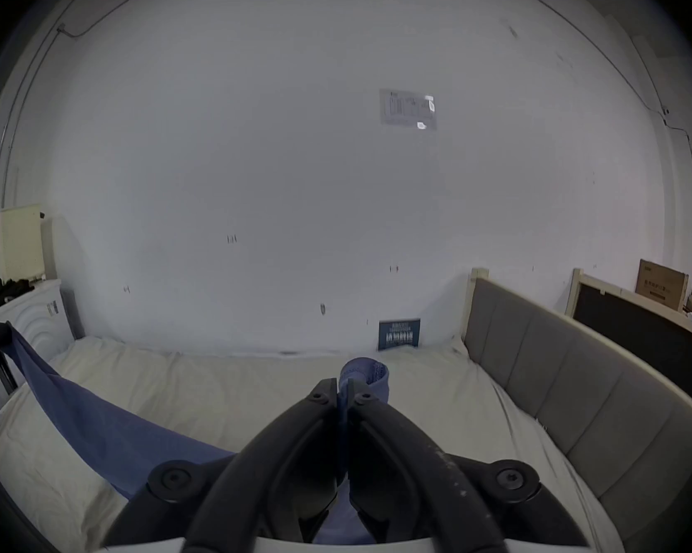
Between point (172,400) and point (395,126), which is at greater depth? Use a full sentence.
Of point (172,400) and point (395,126), the one farther from the camera is point (395,126).
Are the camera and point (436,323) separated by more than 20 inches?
yes
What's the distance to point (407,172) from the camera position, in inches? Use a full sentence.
Point (407,172) sits 31.4 inches from the camera.
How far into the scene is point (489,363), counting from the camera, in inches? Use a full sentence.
Looking through the camera, point (489,363) is about 26.0 inches away.
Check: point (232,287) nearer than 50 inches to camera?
yes
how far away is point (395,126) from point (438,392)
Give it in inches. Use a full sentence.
Point (438,392) and point (395,126) sit about 36.5 inches from each other.
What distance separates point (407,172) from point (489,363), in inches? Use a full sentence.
From point (407,172) to point (489,363) it is 28.9 inches.
